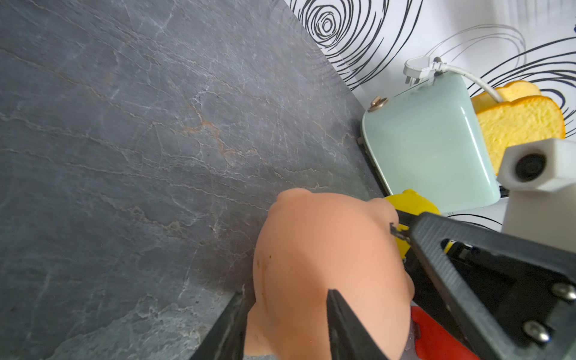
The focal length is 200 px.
Of right or left, which half of the picture contains the yellow piggy bank at pixel column 411, row 202? right
Which half of the photo, left or right, would you crop off to get rid of the red piggy bank at pixel column 436, row 336? right
Suppose someone pokes the red piggy bank at pixel column 436, row 336 so it slides left in the picture; does it go toward the centre or away from the centre of the frame? toward the centre
